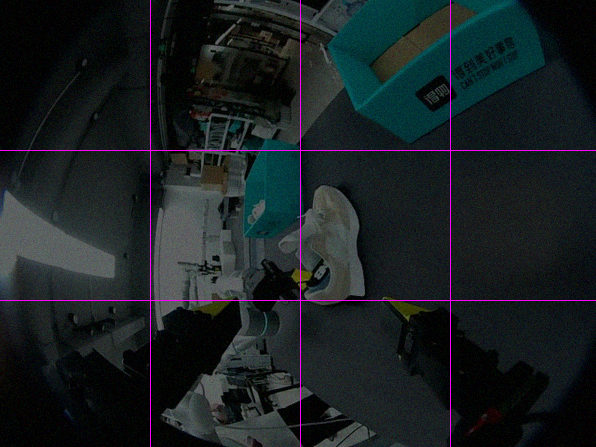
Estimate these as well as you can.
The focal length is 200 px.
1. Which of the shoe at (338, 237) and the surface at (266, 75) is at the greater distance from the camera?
The surface at (266, 75).
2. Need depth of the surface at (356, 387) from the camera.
1.2 feet.
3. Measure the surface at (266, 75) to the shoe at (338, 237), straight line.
16.8 feet.
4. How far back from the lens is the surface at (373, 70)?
1.2 feet.
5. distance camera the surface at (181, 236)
13.6 feet.
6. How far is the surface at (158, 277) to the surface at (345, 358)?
16.8 feet.
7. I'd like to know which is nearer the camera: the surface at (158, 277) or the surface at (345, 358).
The surface at (345, 358).
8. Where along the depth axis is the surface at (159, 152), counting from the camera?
11.6 feet.
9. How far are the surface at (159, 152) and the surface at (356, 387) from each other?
18.2 feet.
